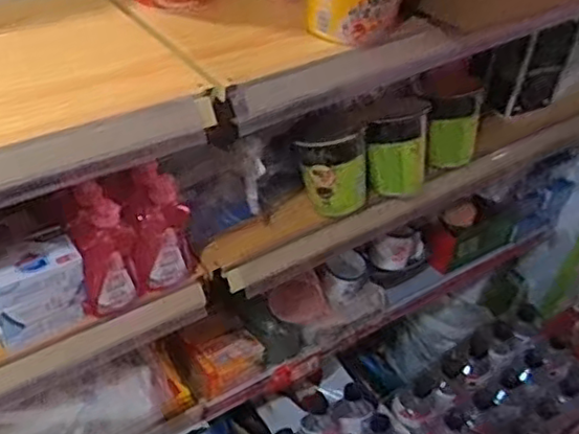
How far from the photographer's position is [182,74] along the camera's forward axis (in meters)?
0.699

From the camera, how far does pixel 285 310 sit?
113.9 centimetres

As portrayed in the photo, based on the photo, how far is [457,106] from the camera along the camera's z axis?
1.047 metres

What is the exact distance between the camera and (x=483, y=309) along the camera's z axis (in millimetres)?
1638

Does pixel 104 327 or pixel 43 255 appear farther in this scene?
pixel 104 327

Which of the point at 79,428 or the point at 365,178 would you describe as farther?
the point at 365,178

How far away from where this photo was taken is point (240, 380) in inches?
42.73

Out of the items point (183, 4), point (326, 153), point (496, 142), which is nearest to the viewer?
point (183, 4)

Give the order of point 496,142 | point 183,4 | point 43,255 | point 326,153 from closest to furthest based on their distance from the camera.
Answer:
point 43,255
point 183,4
point 326,153
point 496,142

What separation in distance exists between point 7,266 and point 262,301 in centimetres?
54.8

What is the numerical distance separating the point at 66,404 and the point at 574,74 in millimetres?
957

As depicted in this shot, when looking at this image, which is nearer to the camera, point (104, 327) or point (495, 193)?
point (104, 327)

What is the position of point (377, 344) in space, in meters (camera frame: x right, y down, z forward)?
(0.200, 0.293, 1.593)

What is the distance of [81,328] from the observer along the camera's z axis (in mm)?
806

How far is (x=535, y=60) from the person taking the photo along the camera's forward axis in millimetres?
1131

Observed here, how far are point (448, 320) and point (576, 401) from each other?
0.474 metres

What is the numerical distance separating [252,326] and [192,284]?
0.348 m

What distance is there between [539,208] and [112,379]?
96.2 cm

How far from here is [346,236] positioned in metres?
1.146

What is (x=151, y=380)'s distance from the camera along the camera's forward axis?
3.083 ft

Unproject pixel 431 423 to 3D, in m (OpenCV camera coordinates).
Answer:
(0.221, 0.322, 1.089)

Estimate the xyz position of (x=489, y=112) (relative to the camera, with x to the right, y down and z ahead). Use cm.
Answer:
(34.8, -18.3, 123.8)

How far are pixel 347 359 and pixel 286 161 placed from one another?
0.567 metres
